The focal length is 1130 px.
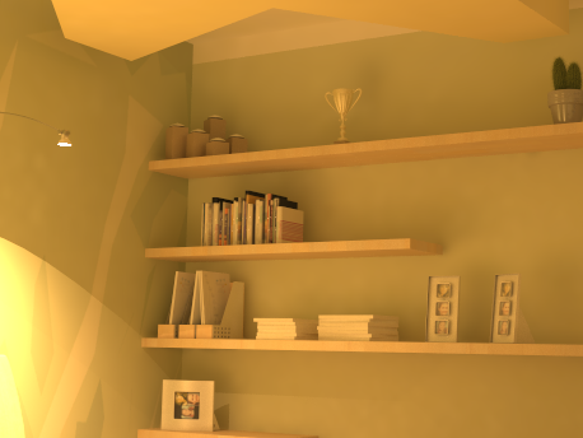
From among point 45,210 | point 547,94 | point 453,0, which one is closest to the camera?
point 453,0

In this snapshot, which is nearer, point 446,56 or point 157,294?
point 446,56

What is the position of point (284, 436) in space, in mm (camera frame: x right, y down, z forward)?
(-30, 917, 4811)

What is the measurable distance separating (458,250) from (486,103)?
61 cm

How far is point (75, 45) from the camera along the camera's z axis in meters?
4.77

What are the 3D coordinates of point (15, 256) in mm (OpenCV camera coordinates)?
(-1083, 147, 4442)

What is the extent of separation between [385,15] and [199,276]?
1.52 m

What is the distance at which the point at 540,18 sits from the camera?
4.11 metres

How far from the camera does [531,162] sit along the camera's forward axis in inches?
177

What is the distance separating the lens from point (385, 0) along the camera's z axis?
12.9ft

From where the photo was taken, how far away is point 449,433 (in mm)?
4553

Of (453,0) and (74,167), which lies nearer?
(453,0)

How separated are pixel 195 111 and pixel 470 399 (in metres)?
1.93

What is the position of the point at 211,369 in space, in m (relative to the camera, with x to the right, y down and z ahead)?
(-0.37, 0.69, 5.21)

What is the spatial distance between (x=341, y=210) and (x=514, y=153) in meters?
0.82

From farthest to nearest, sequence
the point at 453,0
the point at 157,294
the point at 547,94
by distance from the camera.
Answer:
the point at 157,294 → the point at 547,94 → the point at 453,0

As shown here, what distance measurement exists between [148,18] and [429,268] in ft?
5.03

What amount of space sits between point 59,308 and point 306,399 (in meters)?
1.13

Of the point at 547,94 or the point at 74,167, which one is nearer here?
the point at 547,94

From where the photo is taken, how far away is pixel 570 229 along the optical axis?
14.4 feet

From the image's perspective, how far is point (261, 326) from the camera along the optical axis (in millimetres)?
4747

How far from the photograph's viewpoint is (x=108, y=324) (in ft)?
16.0

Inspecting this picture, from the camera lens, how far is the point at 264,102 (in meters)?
5.22
